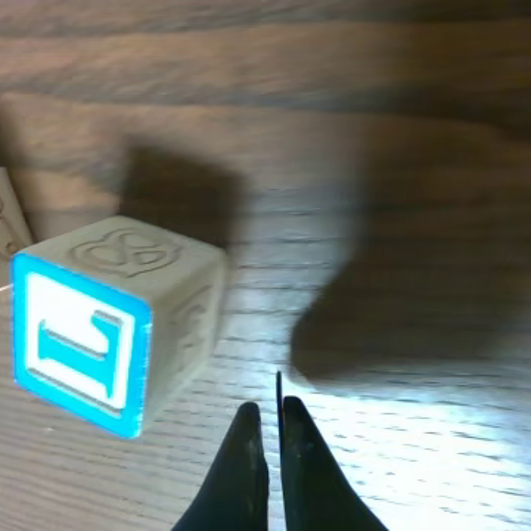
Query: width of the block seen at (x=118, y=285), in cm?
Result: Looks like 4.2 cm.
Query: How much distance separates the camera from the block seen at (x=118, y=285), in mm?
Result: Roughly 84 mm.
